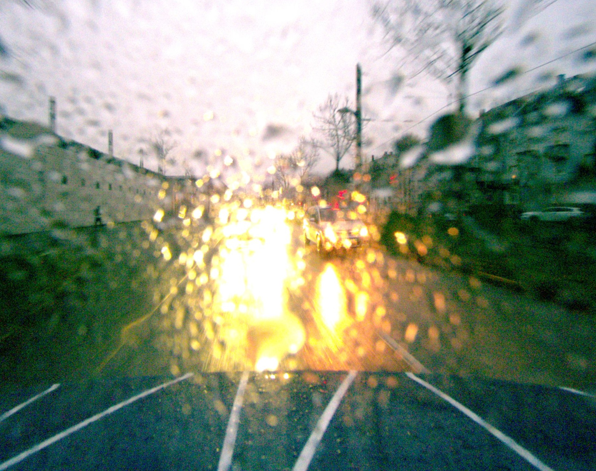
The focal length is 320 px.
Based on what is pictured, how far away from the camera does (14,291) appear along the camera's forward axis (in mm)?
5156

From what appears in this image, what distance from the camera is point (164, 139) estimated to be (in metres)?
20.0

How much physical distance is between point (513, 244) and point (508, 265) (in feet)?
19.9

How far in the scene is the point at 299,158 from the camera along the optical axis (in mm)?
34694

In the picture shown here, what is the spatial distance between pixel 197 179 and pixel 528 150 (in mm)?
42860

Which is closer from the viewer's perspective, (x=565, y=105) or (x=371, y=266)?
(x=371, y=266)

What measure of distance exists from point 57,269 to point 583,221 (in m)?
35.6

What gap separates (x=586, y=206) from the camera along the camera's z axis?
41209mm

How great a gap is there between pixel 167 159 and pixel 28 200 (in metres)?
8.85

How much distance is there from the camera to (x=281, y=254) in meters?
11.4

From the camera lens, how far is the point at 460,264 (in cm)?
850

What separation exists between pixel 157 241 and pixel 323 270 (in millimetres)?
8783

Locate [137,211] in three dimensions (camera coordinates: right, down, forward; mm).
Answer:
(-17954, -2649, 32784)

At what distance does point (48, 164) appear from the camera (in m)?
17.0

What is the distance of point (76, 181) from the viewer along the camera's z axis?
2022cm

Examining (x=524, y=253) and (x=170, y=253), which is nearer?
(x=524, y=253)

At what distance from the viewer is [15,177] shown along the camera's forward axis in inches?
564

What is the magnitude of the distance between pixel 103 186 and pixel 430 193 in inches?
1729

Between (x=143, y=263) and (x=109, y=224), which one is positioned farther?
(x=109, y=224)

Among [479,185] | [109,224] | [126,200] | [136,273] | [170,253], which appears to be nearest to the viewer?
[136,273]

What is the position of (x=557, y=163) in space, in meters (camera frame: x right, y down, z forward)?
(30.96, -9.10, 44.04)

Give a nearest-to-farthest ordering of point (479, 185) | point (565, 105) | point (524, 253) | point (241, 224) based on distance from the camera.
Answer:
point (524, 253)
point (241, 224)
point (565, 105)
point (479, 185)

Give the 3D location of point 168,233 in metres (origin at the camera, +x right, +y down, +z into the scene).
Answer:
(-8.47, -0.13, 19.50)
